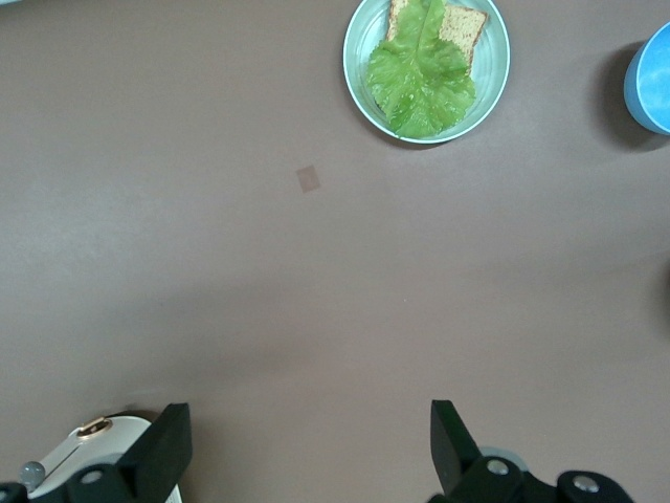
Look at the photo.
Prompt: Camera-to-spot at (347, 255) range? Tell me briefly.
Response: Its depth is about 20.7in.

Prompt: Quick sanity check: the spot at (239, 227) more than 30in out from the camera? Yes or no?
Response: No.

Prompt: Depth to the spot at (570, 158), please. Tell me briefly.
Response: Looks like 20.4in.

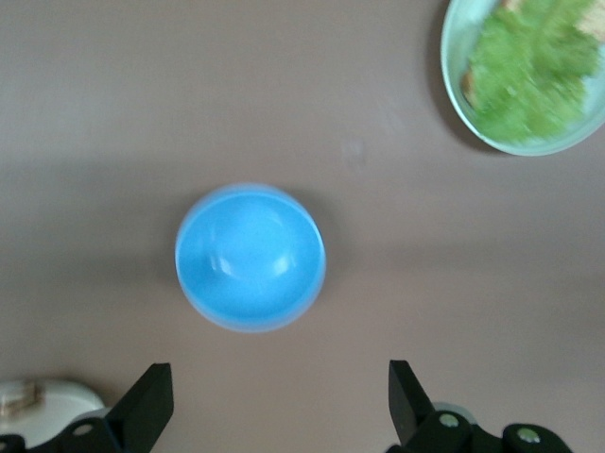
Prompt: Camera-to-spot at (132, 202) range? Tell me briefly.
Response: Its depth is about 14.3in.

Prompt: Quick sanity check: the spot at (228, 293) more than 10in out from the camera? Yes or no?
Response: Yes.

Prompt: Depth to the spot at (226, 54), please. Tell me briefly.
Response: Looks like 13.4in.

